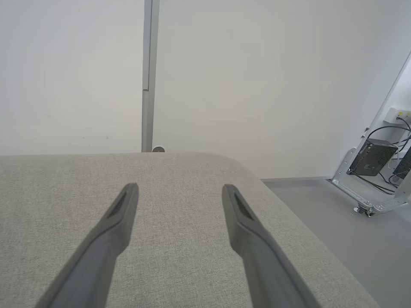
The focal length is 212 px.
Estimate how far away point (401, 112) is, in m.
1.16
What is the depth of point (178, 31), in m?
0.56
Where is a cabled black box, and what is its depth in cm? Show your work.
Position in the image: (371, 158)
Edges: (360, 174), (385, 140)
Apparent span = sqrt((385 - 360)^2 + (174 - 140)^2) = 42 px
True span: about 23.9 cm
Depth = focal length * true span / apparent span = 212 * 23.9 / 42 = 120.6 cm
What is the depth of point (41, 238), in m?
0.23
